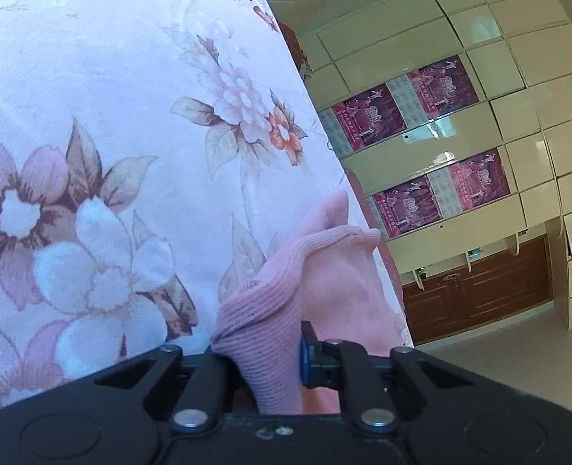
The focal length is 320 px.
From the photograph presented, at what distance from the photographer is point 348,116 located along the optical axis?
7.044 ft

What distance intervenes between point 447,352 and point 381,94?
2.67 meters

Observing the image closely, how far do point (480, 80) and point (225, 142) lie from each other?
2371 mm

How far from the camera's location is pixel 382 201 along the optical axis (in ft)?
7.61

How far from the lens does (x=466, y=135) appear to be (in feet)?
6.38

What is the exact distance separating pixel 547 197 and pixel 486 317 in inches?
60.70

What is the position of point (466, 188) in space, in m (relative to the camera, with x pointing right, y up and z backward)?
(1.346, 0.344, -2.087)

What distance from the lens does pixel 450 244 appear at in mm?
2285

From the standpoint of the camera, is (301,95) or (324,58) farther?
(324,58)

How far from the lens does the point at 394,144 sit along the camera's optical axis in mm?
2137

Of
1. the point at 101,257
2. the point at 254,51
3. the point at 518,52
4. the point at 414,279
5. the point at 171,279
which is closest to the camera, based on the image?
the point at 101,257

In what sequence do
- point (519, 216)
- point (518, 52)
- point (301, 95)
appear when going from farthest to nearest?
point (519, 216) > point (518, 52) > point (301, 95)

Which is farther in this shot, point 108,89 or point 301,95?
point 301,95

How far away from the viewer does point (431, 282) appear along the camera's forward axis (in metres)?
2.87

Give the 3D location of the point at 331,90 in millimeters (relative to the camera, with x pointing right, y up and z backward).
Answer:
(325, 1022, -2101)

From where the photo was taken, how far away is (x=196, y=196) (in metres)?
0.13

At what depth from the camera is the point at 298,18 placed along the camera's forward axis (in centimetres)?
160.9

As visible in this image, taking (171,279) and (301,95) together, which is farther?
(301,95)

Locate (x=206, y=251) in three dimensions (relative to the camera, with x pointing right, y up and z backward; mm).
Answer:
(-32, -8, -127)

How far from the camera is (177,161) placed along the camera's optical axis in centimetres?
12.6

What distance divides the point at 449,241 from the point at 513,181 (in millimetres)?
718

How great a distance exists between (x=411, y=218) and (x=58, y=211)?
96.60 inches

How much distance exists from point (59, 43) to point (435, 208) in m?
2.46
